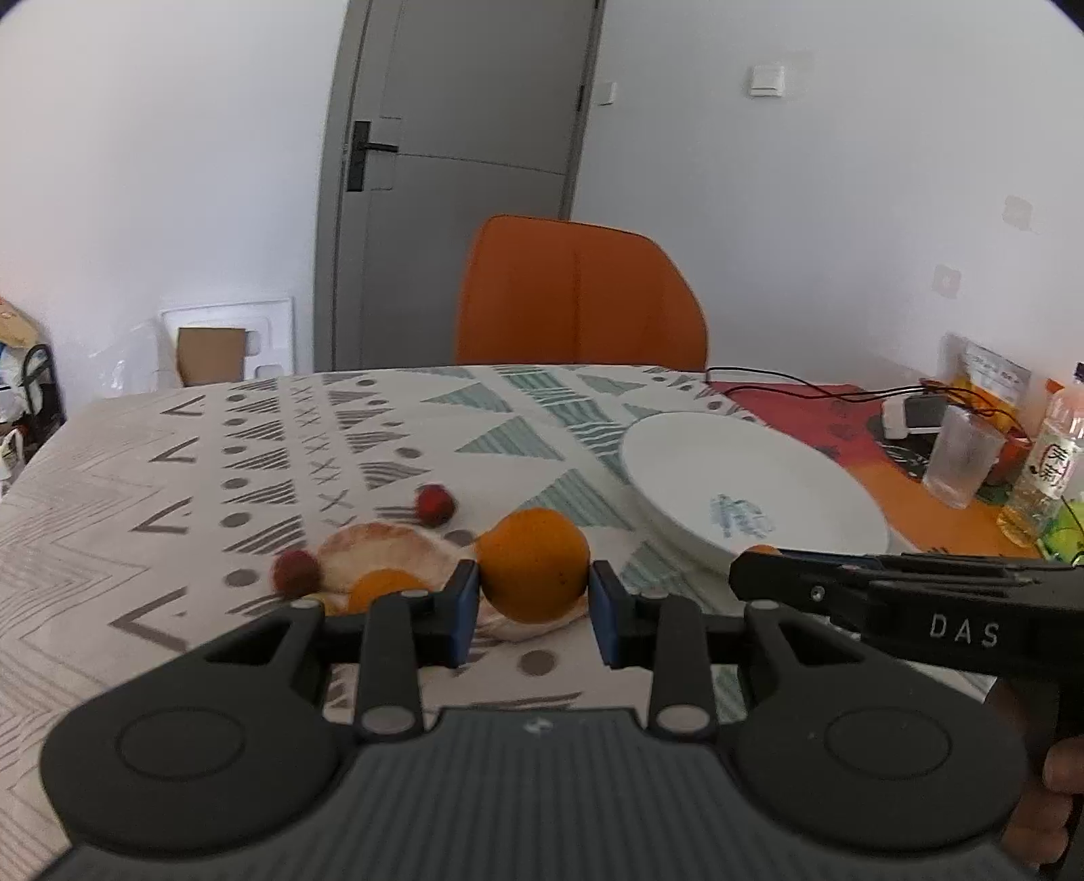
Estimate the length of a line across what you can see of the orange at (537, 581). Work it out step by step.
True size ≈ 3.5 cm
Edge pixels: (525, 509), (545, 621)
Size in the image = √((545 − 525)² + (621 − 509)²) = 114 px
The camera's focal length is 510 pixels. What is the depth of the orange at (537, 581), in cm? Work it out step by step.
Depth = focal length × true size ÷ size in the image = 510 × 3.5 ÷ 114 = 15.7 cm
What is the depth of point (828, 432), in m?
0.549
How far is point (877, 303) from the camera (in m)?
0.760
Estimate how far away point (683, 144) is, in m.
1.137
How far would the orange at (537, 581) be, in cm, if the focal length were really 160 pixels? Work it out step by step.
Depth = focal length × true size ÷ size in the image = 160 × 3.5 ÷ 114 = 4.9 cm
